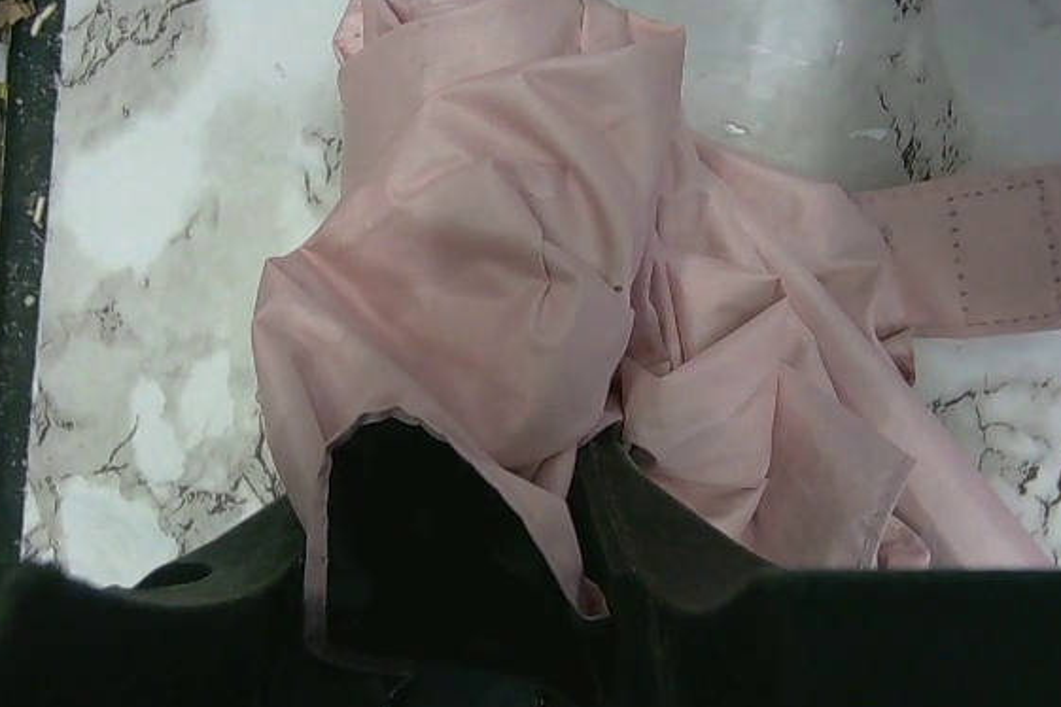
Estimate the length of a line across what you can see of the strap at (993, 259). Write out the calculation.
Actual size ≈ 3.0 cm
Edges: (986, 175), (1000, 333)
Size in pixels = √((1000 - 986)² + (333 - 175)²) = 159 px
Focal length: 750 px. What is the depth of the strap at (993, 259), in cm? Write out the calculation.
Depth = focal length × actual size / size in pixels = 750 × 3.0 / 159 = 14.2 cm
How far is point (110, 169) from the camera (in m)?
0.170
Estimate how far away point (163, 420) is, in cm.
18.4
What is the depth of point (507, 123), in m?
0.098
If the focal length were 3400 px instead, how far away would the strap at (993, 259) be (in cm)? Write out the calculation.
Depth = focal length × actual size / size in pixels = 3400 × 3.0 / 159 = 64.2 cm
